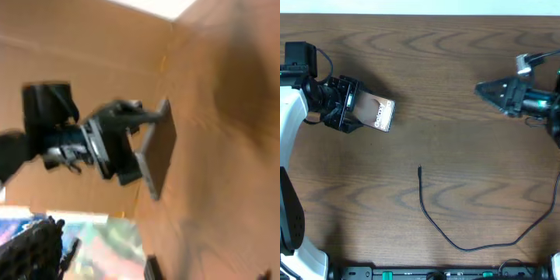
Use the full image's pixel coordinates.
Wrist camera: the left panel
The phone seen at (158,147) is positioned to the gripper's left.
The camera sees the phone seen at (158,147) at a depth of 0.33 m.
